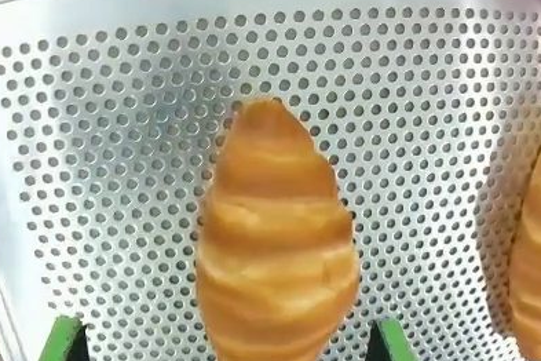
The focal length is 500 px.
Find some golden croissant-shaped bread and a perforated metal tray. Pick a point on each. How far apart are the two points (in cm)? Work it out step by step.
Golden croissant-shaped bread: at (277, 261), depth ~ 18.1 cm
Perforated metal tray: at (87, 87), depth ~ 19.5 cm
Offset across the image ~ 10.1 cm
Depth offset = 19.5 - 18.1 = 1.4 cm
Distance = sqrt(offset across the image**2 + depth offset**2) = sqrt(10.1**2 + 1.4**2) = 10.2 cm
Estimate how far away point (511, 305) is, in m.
0.244
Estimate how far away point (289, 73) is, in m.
0.202
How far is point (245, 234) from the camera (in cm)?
18.1
